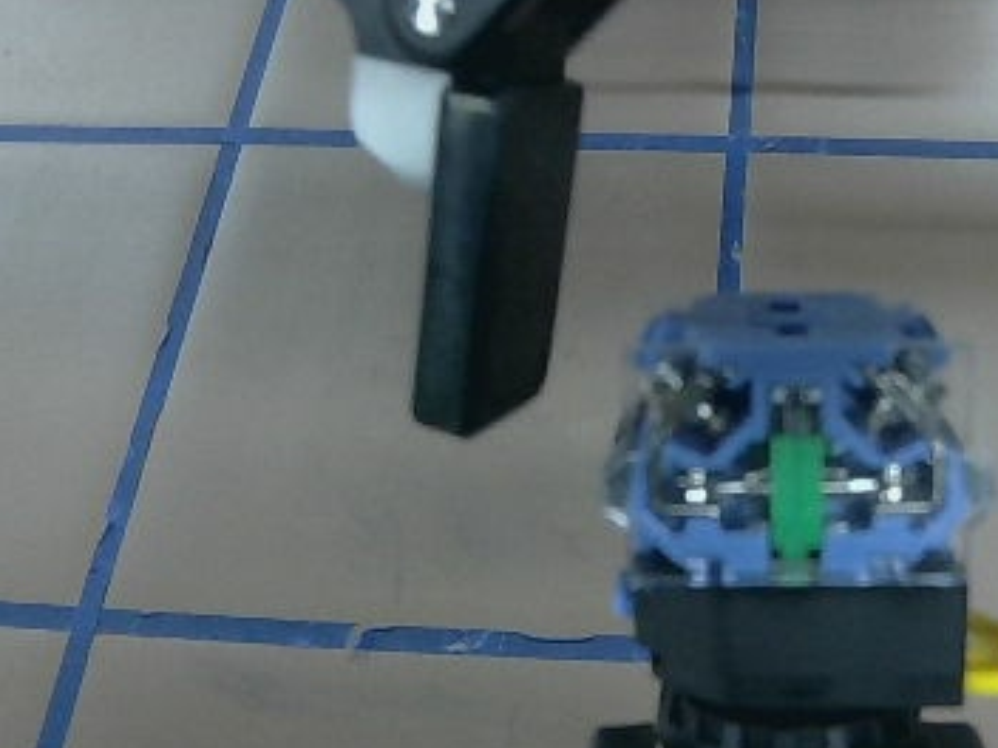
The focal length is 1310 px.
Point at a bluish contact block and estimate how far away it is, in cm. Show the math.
Location: (792, 471)
Opposite edges: (619, 437), (956, 437)
Apparent span = 956 - 619 = 337 px
Actual span ≈ 3.3 cm
Depth = focal length × actual span / apparent span = 1310 × 3.3 / 337 = 12.8 cm
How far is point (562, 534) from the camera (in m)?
0.510
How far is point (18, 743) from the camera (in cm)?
48.1
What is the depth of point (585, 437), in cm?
53.1
